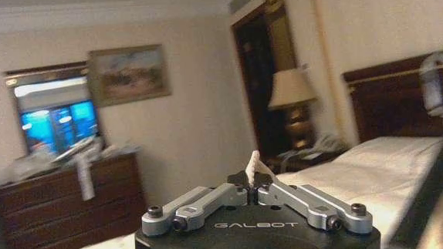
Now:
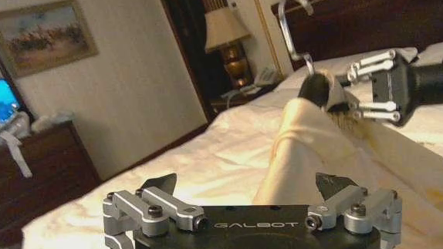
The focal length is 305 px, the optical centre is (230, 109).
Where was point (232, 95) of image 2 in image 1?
[290, 156]
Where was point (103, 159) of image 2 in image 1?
[156, 193]
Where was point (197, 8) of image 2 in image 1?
[268, 67]
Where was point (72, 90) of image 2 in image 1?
[142, 124]
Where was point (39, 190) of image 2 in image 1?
[95, 213]
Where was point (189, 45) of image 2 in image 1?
[256, 97]
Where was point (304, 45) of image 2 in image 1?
[373, 117]
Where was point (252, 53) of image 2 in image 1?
[316, 117]
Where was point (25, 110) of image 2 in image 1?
[100, 136]
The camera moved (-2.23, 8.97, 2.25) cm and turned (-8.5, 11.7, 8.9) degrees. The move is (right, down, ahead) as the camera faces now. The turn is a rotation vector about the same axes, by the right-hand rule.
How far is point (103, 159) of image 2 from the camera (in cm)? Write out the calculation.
In image 1: (156, 193)
Lens distortion: small
Corrected for the turn = (156, 193) rotated by (8.5, -11.7, -8.9) degrees = (101, 166)
Parallax in y = 166 − 159 = 7 px, too small to triangulate
Estimated depth ≈ 339.1 cm
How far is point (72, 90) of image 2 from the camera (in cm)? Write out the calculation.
In image 1: (142, 124)
Lens distortion: small
Corrected for the turn = (142, 124) rotated by (8.5, -11.7, -8.9) degrees = (69, 98)
Parallax in y = 98 − 90 = 8 px, too small to triangulate
Estimated depth ≈ 320.9 cm
